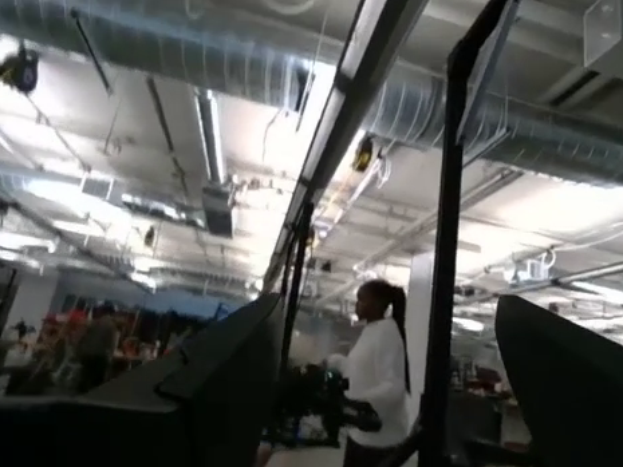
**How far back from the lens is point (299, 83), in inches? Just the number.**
100.4

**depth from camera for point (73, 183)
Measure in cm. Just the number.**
529.7

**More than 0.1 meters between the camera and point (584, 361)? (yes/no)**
No.

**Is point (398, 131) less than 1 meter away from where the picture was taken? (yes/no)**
No.

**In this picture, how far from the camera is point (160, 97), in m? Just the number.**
3.814

